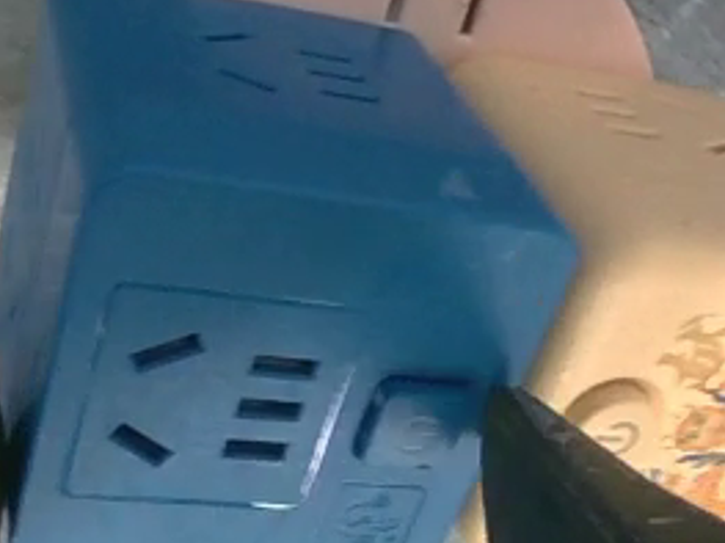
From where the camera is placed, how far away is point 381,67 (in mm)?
156

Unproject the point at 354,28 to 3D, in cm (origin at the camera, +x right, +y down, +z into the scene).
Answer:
(-0.2, -3.3, 16.5)

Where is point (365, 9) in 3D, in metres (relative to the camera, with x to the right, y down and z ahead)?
(0.000, -0.038, 0.174)

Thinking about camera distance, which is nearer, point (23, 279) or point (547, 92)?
point (23, 279)

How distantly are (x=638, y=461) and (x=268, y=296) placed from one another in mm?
60

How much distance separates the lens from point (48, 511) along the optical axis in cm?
13.3

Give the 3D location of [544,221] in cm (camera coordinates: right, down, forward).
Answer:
(2.0, -0.6, 13.5)

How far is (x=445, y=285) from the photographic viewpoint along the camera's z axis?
0.434 ft

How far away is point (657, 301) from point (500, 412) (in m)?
0.024

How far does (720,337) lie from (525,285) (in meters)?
0.032

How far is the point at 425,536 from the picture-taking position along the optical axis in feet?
0.500

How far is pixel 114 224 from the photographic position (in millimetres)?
117

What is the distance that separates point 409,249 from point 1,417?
53mm

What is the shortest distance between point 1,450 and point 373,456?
44 millimetres

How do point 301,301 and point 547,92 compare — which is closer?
point 301,301

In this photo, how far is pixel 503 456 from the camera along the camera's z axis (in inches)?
5.40

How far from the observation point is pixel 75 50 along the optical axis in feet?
0.436

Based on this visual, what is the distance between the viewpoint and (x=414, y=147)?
5.43 inches

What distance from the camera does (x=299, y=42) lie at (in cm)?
15.5

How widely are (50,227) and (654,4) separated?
0.469 ft
